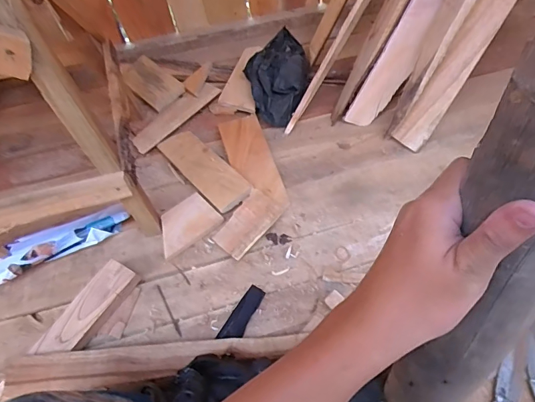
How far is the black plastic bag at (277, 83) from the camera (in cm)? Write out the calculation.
Opposite edges: (284, 26), (284, 128)
Physical span ≈ 24.6 cm
Span in the image = 128 − 26 = 102 px
Focal length ≈ 410 px
Distance = focal length × physical span / span in the image = 410 × 24.6 / 102 = 98.9 cm
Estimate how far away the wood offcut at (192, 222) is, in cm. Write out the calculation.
Opposite edges: (164, 256), (222, 216)
Physical span ≈ 14.4 cm
Span in the image = √((222 − 164)² + (256 − 216)²) = 70 px
Distance = focal length × physical span / span in the image = 410 × 14.4 / 70 = 84.3 cm
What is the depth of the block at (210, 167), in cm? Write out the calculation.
Opposite edges: (169, 137), (239, 204)
Physical span ≈ 20.9 cm
Span in the image = √((239 − 169)² + (204 − 137)²) = 97 px
Distance = focal length × physical span / span in the image = 410 × 20.9 / 97 = 88.3 cm
